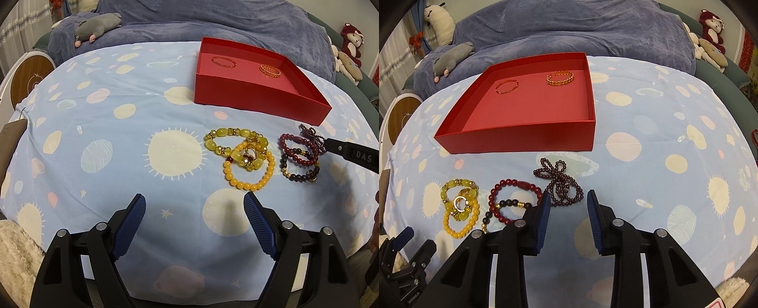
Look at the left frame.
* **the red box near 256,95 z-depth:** 191 mm
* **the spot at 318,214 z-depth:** 127 mm
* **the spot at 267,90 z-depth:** 181 mm
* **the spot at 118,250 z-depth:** 65 mm
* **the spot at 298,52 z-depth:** 714 mm
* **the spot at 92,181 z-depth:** 143 mm
